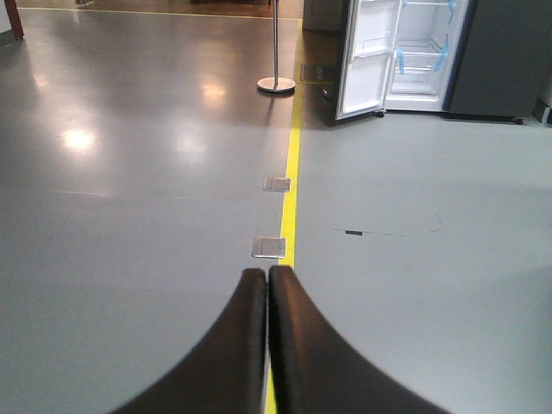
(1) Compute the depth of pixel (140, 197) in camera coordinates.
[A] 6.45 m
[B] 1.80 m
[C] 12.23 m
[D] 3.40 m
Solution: B
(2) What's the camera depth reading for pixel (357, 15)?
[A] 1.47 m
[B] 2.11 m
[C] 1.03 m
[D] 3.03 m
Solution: B
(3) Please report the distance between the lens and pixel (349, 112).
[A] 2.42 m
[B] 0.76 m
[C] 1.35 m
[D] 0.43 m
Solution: A
